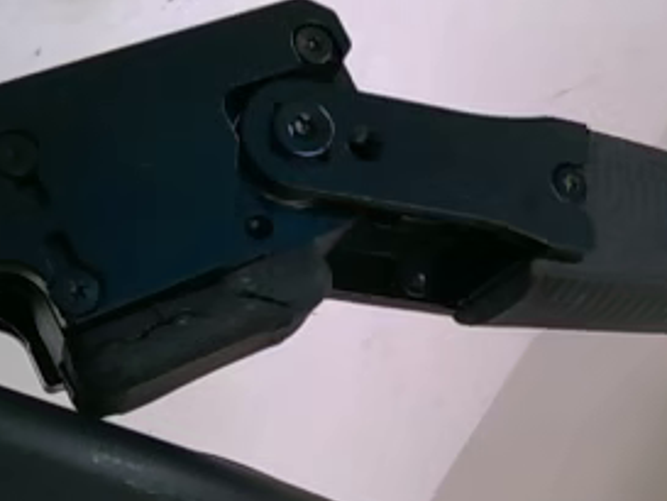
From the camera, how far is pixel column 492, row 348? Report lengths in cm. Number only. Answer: 68.2
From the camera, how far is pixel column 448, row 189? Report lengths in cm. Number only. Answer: 9.0
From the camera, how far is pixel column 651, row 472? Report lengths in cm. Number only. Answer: 86.6
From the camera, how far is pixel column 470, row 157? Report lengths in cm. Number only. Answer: 9.2
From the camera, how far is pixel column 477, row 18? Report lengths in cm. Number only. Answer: 49.6
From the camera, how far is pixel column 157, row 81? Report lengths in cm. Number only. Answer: 8.6
